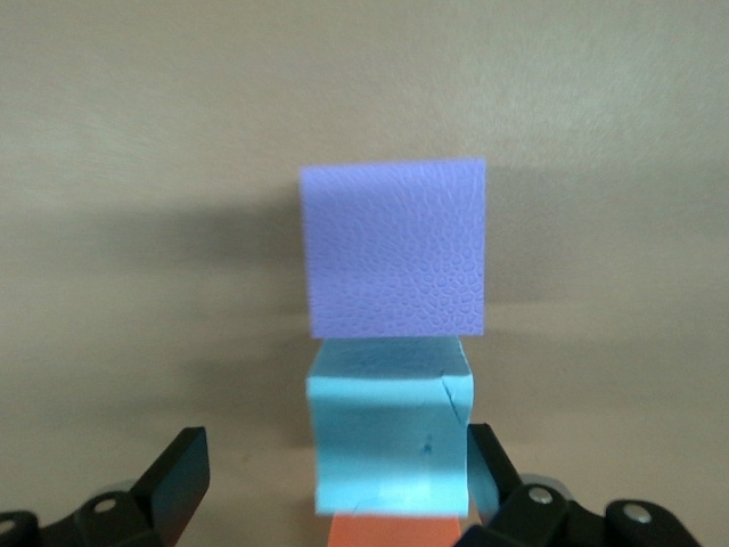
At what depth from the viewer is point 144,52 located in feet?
0.629

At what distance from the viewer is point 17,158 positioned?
0.207 m

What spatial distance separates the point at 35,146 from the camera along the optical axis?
205mm

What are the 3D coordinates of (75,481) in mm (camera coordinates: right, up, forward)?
(-166, -118, 249)

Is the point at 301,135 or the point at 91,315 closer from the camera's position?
the point at 301,135

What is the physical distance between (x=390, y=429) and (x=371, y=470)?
19 mm

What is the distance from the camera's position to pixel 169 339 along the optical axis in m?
0.224

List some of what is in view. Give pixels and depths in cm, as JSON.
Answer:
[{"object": "blue block", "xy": [391, 431], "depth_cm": 15.8}]

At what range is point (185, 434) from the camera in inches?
5.59

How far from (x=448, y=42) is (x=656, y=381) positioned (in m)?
0.184

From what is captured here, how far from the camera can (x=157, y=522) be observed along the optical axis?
0.112 metres

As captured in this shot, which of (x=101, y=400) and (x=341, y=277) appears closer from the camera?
(x=341, y=277)

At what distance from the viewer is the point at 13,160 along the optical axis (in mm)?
208

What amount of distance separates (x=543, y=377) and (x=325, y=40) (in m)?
0.184

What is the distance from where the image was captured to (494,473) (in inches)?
4.66

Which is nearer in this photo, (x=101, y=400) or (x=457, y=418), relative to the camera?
(x=457, y=418)

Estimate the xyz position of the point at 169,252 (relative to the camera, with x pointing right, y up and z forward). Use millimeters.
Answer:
(-96, 11, 213)

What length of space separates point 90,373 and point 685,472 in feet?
1.022
